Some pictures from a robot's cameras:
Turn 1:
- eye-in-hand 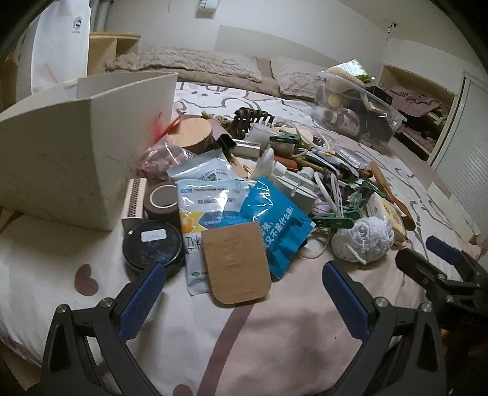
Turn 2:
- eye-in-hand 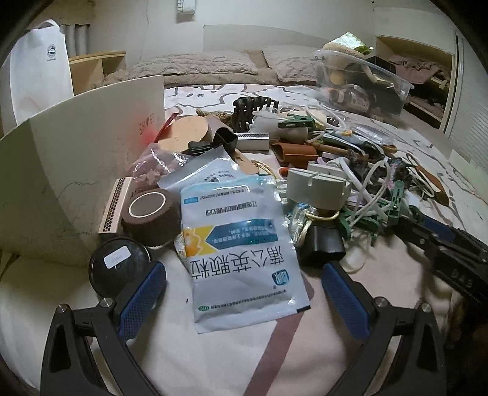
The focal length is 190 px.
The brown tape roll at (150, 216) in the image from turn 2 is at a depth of 11.3 centimetres.
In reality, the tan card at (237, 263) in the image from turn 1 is 4.3 centimetres wide.
